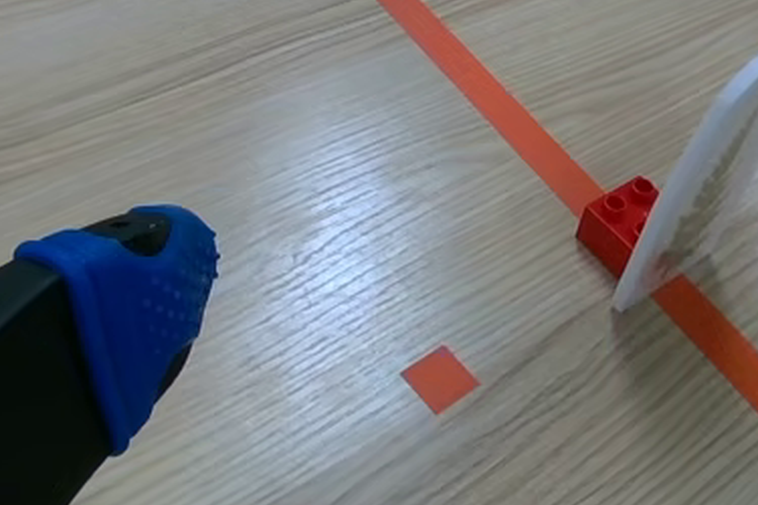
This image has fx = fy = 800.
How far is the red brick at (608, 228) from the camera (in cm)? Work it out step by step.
Actual span ≈ 3.5 cm
Opposite edges: (595, 257), (631, 180)
Apparent span = sqrt((631 - 595)^2 + (257 - 180)^2) = 85 px
Depth = focal length * actual span / apparent span = 800 * 3.5 / 85 = 32.9 cm
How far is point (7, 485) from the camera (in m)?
0.08
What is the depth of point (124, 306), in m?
0.09
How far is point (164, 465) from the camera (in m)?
0.25
